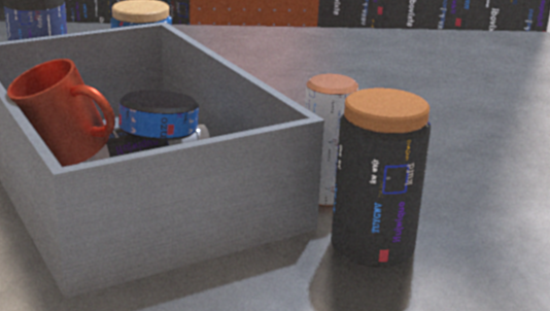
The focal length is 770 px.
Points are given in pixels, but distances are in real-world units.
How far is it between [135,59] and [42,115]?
11.26 inches

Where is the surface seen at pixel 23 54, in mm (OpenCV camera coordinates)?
(-310, -125, 929)

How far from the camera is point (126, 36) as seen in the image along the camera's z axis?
0.991m

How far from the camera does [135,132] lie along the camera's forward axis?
2.588 feet

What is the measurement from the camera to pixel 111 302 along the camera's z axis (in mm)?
656

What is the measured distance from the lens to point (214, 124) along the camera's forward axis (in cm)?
92.4

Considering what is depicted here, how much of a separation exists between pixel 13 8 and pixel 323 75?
414mm

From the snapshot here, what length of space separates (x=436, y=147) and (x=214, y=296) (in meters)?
0.418

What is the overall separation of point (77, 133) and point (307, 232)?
251 millimetres

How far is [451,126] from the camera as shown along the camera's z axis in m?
1.041

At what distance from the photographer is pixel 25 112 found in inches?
29.29

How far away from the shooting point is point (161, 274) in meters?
0.697

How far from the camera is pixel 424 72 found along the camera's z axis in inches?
48.78

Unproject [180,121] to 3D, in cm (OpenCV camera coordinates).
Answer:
(-9.8, -3.6, 79.2)

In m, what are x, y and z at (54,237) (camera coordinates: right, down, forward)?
(-0.189, 0.070, 0.650)

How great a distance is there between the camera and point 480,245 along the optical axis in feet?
2.513
